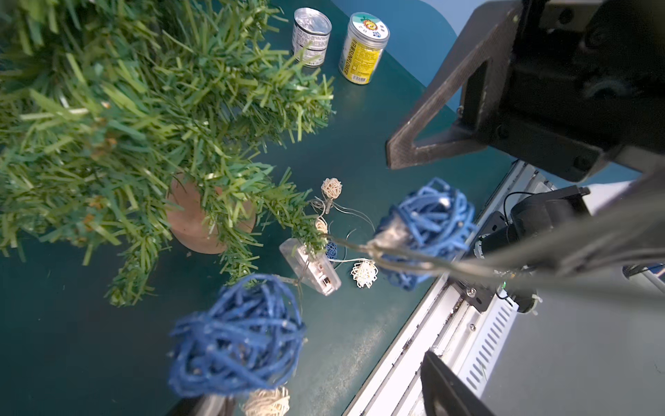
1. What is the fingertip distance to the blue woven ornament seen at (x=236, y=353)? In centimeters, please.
It measures 4 cm.
